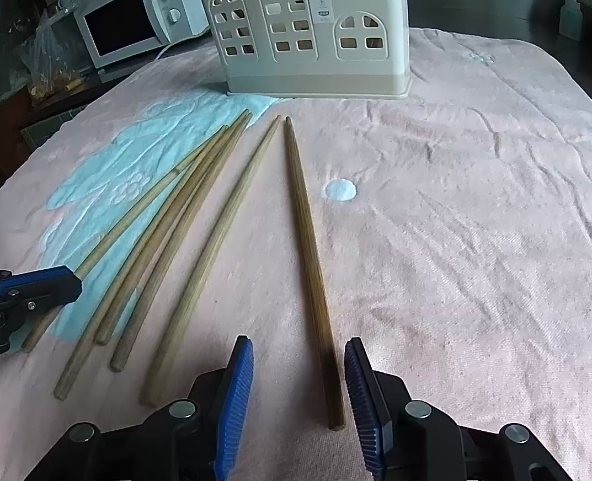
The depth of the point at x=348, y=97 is 286 millimeters.
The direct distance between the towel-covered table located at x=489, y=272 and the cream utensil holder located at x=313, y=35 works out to 239 millimeters.
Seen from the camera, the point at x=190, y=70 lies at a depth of 480 millimeters.
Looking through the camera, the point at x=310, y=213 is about 192 millimeters away.
